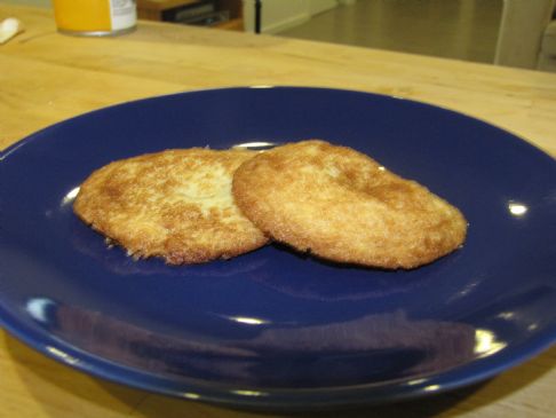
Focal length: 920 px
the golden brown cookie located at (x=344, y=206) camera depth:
0.320 meters
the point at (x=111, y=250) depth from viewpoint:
0.326 meters
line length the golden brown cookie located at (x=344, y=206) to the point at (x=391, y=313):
0.045 meters
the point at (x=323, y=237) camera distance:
0.312 meters
